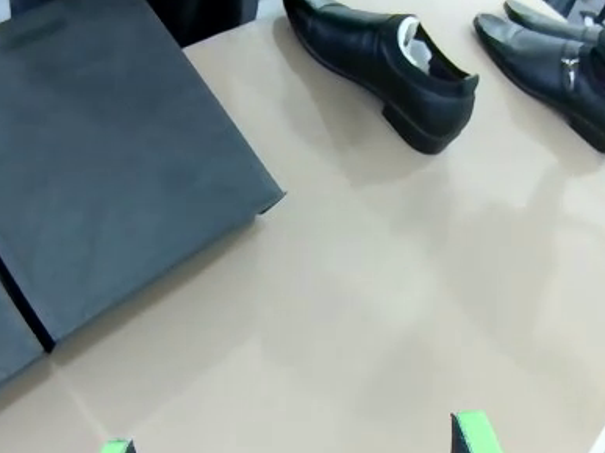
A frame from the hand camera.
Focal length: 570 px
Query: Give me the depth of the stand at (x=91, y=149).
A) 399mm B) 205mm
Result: A
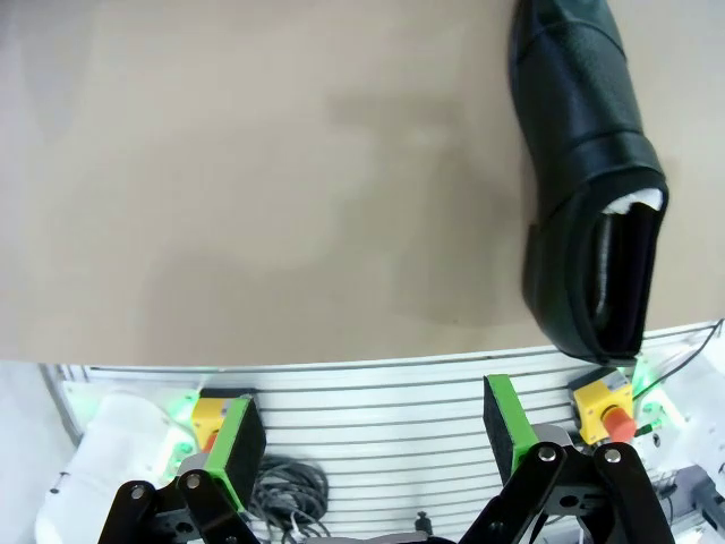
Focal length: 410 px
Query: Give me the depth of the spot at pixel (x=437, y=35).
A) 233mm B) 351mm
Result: A
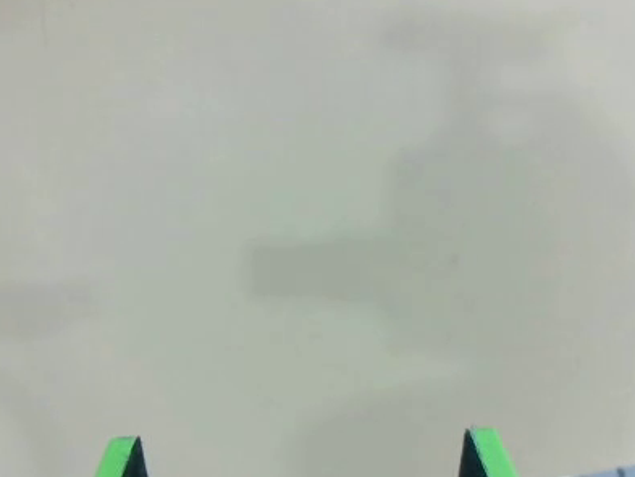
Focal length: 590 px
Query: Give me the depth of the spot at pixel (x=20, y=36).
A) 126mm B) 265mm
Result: B
